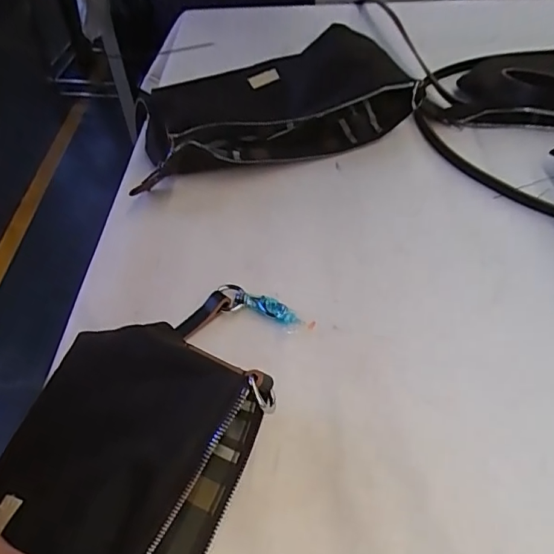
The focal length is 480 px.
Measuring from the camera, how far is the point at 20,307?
52.98 inches

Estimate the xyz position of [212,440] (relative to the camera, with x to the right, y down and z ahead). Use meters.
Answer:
(-0.031, 0.078, 0.231)

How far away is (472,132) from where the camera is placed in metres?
0.445

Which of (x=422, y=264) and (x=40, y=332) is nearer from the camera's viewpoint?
(x=422, y=264)

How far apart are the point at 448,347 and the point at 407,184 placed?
16.2 cm

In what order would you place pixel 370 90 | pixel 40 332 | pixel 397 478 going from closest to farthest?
pixel 397 478
pixel 370 90
pixel 40 332

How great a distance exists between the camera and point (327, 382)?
0.298 metres

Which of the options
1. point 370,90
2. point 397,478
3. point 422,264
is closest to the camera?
point 397,478

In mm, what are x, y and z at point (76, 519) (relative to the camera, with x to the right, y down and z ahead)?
(-91, 110, 220)

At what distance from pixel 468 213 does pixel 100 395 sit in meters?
0.295

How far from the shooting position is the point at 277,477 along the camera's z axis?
262 mm

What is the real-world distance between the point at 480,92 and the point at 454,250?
7.49 inches

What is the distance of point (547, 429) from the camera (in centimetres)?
26.8

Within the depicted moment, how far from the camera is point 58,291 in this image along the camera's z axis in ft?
4.295

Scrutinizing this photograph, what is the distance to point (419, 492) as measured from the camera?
0.254m

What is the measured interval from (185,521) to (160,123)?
0.291 metres

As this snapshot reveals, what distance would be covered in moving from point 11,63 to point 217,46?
73.3cm

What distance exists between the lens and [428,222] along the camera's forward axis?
0.381 meters

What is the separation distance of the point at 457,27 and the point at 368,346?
1.802ft

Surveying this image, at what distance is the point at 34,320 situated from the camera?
1.338 m

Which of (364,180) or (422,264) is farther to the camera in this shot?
(364,180)

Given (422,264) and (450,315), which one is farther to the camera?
(422,264)

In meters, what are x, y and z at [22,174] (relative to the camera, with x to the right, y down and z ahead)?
(-0.635, -0.255, 1.208)
